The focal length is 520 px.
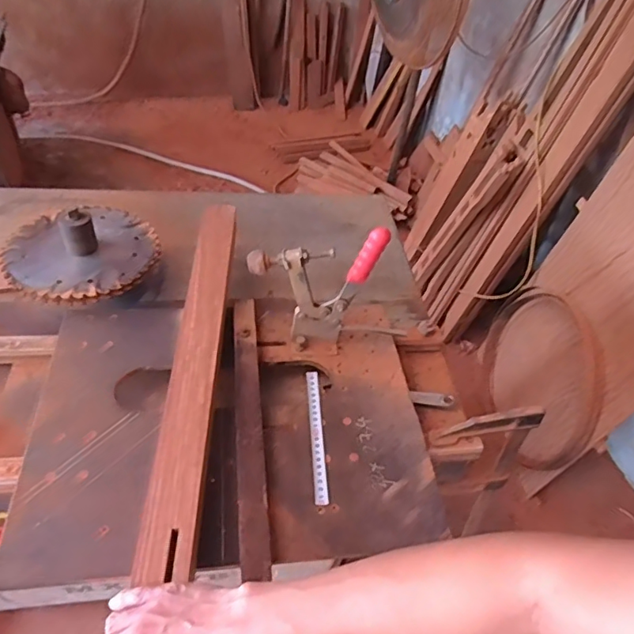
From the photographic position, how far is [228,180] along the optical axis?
255.4cm

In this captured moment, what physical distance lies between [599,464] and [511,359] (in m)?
0.41

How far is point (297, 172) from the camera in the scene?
2.50 meters

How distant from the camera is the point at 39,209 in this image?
3.494 feet

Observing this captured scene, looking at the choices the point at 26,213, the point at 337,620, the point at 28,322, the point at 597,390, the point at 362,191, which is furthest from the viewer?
the point at 362,191

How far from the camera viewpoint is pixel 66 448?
0.64 meters

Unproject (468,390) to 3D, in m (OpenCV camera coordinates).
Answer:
(0.548, 0.268, 1.896)

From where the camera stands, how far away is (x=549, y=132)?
1505mm

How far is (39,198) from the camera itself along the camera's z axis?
42.57 inches

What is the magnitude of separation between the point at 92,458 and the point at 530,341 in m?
1.41

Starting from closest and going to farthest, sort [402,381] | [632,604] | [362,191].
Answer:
[632,604] < [402,381] < [362,191]

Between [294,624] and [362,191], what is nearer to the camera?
[294,624]

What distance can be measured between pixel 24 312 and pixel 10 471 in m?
0.31

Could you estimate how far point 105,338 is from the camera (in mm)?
770

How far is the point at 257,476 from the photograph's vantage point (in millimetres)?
611

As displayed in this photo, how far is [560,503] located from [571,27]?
4.792ft

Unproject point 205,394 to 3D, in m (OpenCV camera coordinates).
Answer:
(-0.138, 0.096, 0.652)

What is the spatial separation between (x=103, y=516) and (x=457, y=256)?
151.0cm

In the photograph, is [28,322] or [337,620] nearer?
[337,620]

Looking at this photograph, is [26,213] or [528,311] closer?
[26,213]

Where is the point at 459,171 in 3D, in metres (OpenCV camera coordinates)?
(0.511, -0.519, 1.874)

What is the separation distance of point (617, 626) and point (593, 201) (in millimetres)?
1389

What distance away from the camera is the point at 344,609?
38.7cm
